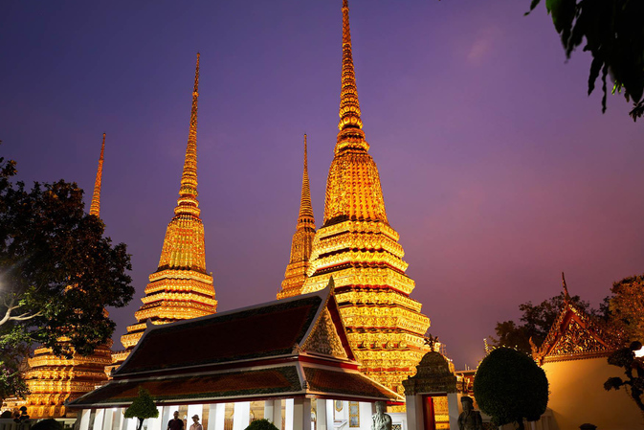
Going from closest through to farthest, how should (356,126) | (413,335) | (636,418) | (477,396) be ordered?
(477,396) < (636,418) < (413,335) < (356,126)

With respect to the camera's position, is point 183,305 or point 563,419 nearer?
point 563,419

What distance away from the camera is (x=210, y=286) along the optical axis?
4223cm

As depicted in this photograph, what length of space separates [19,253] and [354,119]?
75.9 feet

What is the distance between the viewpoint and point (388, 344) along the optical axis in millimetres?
26875

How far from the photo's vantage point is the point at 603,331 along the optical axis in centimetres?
1867

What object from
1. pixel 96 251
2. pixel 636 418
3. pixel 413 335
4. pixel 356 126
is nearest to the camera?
pixel 636 418

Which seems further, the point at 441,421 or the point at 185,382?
the point at 441,421

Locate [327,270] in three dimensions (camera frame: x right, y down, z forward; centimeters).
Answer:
(34, 330, 3067)

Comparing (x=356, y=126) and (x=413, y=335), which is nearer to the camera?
(x=413, y=335)

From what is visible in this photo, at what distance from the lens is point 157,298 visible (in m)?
39.8

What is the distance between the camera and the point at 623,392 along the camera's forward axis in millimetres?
17778

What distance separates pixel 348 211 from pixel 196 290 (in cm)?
1537

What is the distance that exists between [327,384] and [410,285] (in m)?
15.6

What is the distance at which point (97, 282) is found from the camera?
2254 centimetres

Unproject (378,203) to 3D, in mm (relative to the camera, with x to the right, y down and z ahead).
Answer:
(3623, -732, 33182)

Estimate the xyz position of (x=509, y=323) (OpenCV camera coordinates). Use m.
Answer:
(16.35, 9.43, 44.93)

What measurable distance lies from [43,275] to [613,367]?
2191 centimetres

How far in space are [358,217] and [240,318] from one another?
42.1ft

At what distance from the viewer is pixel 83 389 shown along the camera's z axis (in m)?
38.6

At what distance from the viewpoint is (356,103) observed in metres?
37.4

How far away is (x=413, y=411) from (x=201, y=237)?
1147 inches

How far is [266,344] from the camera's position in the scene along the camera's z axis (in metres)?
18.4
